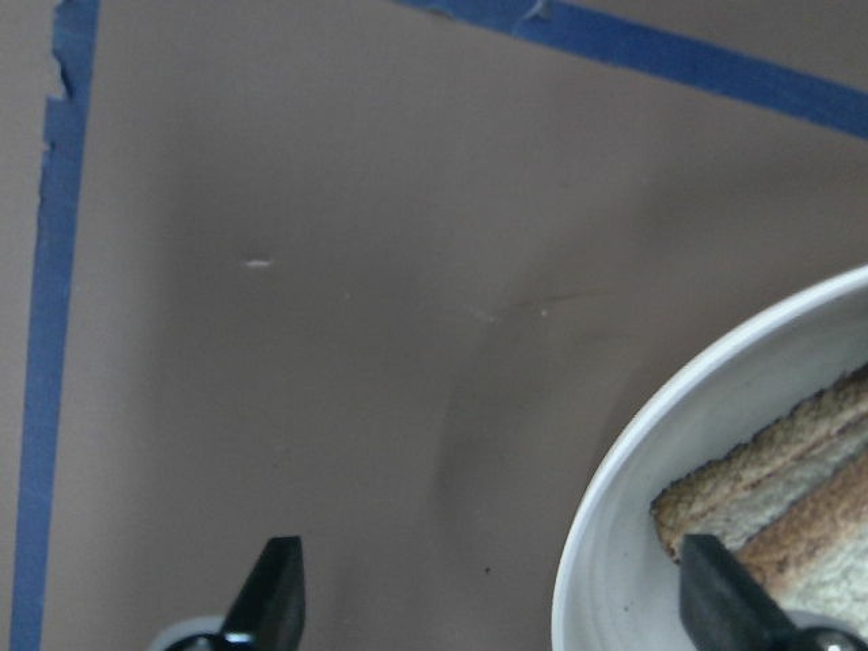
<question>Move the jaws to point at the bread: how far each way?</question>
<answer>Adjust 76 millimeters to the right and 14 millimeters up.</answer>
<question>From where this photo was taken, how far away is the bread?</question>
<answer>The bread sits about 161 millimeters away.</answer>
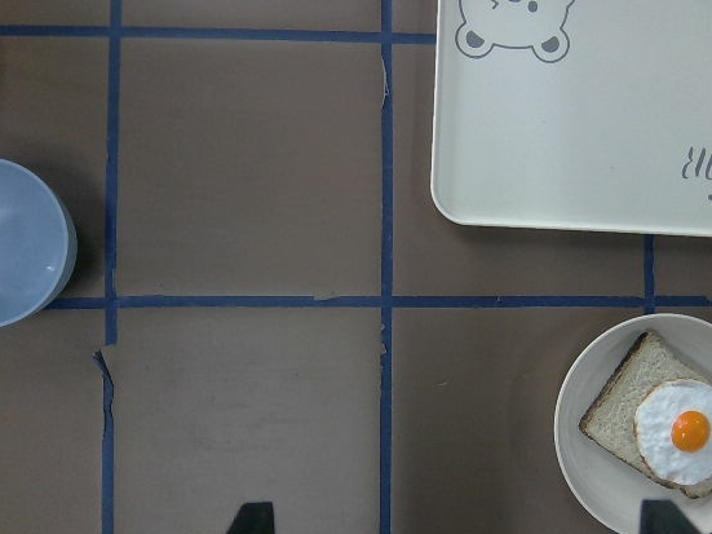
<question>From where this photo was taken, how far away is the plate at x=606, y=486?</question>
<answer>The plate at x=606, y=486 sits about 530 millimeters away.</answer>
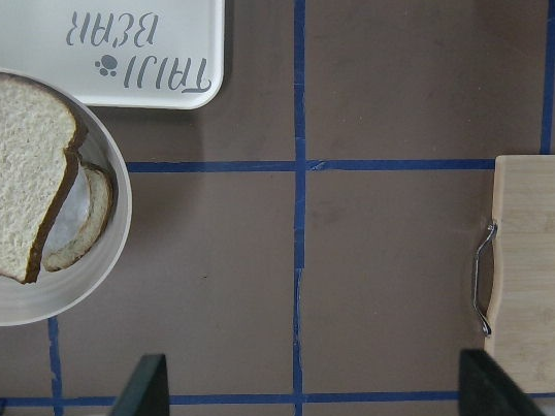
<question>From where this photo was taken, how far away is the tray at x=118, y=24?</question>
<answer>The tray at x=118, y=24 sits about 438 millimeters away.</answer>
